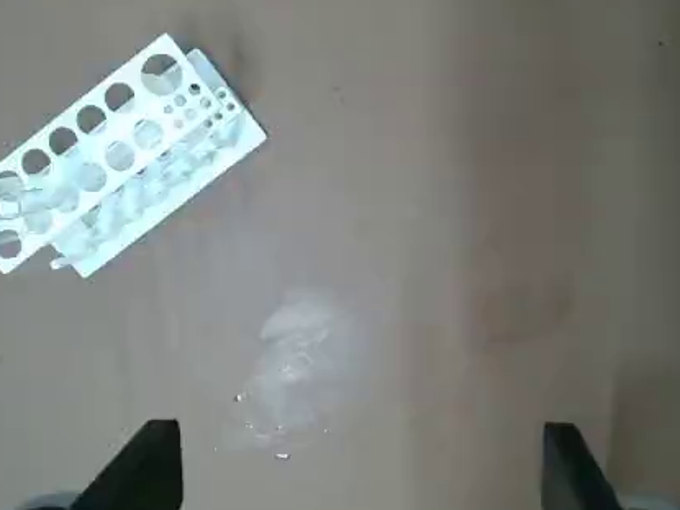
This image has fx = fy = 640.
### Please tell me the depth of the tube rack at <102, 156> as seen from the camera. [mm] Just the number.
505

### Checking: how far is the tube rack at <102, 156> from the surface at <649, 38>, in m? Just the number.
0.479

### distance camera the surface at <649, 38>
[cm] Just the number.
54.3

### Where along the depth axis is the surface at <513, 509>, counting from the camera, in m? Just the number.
0.641

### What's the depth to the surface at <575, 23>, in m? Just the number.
0.546

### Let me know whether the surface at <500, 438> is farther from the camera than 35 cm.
Yes

